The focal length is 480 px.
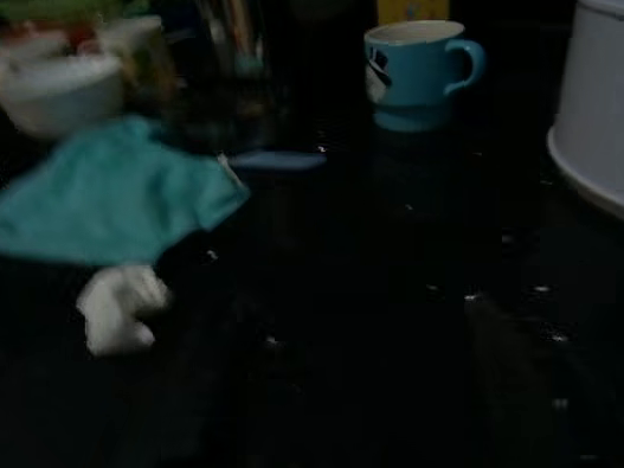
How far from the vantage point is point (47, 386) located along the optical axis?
235 millimetres

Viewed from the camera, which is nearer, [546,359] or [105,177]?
[546,359]

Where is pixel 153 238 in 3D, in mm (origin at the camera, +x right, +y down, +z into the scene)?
(-104, 3, 316)

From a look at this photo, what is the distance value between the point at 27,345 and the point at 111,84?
1.018ft

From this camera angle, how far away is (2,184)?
425 mm

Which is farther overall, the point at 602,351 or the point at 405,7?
the point at 405,7

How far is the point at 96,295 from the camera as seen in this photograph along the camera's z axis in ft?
0.828

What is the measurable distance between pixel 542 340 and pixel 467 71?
0.347 metres

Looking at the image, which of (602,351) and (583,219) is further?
(583,219)

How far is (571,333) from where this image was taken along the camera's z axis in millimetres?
224

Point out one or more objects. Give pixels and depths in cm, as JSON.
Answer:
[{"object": "teal cloth", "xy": [100, 193], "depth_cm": 35.4}]

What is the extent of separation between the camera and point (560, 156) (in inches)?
12.85

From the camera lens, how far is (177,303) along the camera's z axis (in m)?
0.273

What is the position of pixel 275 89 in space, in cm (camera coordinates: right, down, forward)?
(-3.8, -15.0, 50.3)

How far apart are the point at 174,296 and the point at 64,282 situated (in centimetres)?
8.1

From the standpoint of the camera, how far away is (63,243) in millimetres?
328

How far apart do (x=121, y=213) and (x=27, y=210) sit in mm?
87

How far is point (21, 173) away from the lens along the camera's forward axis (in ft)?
1.431
